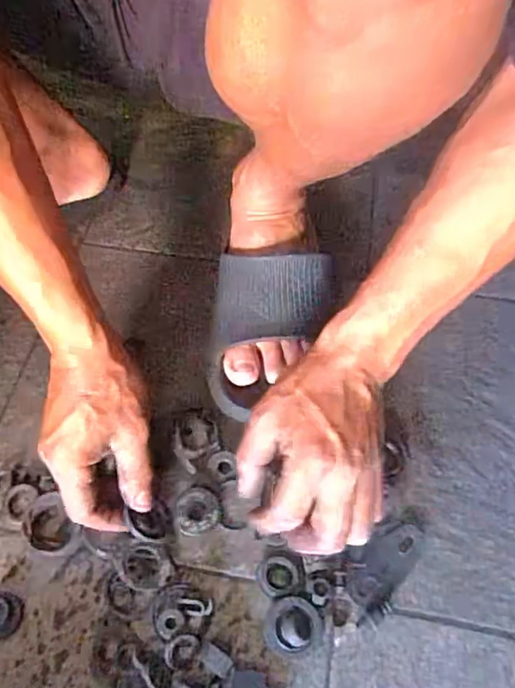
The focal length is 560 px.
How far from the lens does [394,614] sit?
390 millimetres

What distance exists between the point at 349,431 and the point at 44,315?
21.0 centimetres

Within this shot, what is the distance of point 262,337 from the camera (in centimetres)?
47.9

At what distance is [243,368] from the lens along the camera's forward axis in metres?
0.47

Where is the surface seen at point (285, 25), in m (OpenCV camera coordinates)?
(0.011, -0.133, 0.242)

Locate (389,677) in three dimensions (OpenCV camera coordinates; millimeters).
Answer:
(86, 219, 370)

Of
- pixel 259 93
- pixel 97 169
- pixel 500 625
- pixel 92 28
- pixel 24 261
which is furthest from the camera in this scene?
pixel 97 169

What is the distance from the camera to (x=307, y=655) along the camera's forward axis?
14.75 inches

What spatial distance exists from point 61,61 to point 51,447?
30.3 centimetres

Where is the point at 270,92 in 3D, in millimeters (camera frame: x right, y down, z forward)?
(7, -132, 301)

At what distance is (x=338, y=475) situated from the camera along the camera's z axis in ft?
1.14

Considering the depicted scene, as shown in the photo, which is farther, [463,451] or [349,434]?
[463,451]

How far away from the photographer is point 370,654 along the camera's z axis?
14.85 inches

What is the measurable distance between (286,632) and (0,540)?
22.2 cm

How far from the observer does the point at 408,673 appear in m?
0.37

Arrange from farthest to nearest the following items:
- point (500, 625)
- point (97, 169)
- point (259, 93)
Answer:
point (97, 169) → point (500, 625) → point (259, 93)

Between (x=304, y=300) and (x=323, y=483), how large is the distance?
18.1 cm

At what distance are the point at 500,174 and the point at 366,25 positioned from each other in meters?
0.17

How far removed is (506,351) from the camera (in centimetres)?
51.3

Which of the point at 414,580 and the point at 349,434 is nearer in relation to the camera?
the point at 349,434

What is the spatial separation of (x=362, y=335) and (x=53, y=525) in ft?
0.90

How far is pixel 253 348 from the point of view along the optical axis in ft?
1.57

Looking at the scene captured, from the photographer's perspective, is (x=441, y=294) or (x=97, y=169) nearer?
(x=441, y=294)
